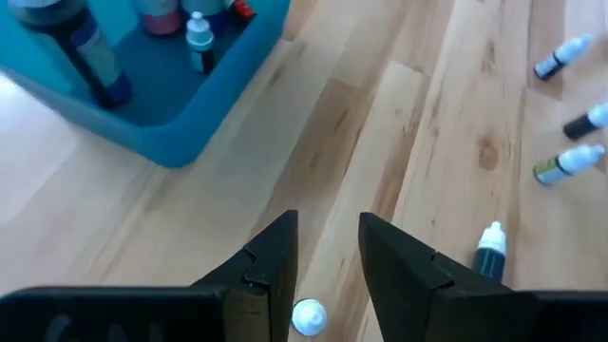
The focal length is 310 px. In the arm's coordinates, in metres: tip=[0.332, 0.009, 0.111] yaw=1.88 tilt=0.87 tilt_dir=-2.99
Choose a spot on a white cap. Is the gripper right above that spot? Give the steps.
White cap: at (306, 316)
Spot straight below the gripper: (293, 280)
Error right in the picture ≈ 0.008 m
Error up in the picture ≈ -0.021 m
Picture right, in the arm's axes = (cos(yaw), sin(yaw)) = (cos(1.88), sin(1.88)) = (-0.304, 0.953)
Picture up, in the arm's axes = (-sin(yaw), cos(yaw)) = (-0.953, -0.304)
Move = error right * picture right + error up * picture up = 0.008 * (-0.304, 0.953) + (-0.021) * (-0.953, -0.304) = (0.018, 0.014) m
Goal = tip + move = (0.332, 0.009) + (0.018, 0.014) = (0.350, 0.023) m
Length of the move = sqrt(0.018^2 + 0.014^2) = 0.023 m
Lined up (within 0.02 m)? 0.023 >= 0.02, so no
